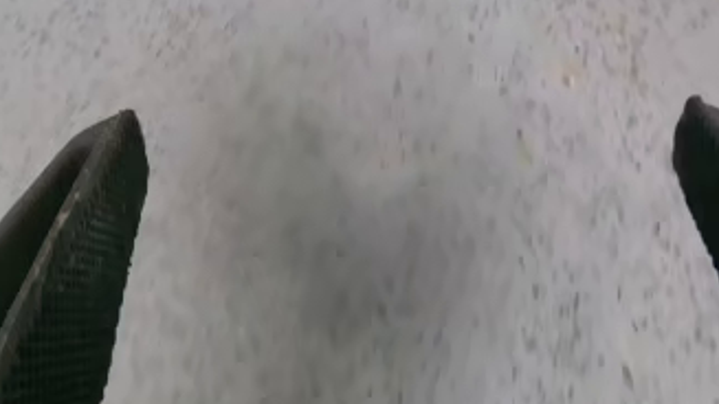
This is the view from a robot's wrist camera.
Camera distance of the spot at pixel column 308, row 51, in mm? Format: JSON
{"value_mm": 340}

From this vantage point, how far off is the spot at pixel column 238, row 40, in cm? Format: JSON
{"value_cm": 34.6}

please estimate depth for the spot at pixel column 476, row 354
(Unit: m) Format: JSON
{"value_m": 0.288}

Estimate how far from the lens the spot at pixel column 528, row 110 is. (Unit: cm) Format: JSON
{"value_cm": 31.7}

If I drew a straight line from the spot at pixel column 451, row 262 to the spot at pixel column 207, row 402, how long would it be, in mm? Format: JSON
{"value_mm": 116}

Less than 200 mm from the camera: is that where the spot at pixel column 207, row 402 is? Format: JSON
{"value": false}

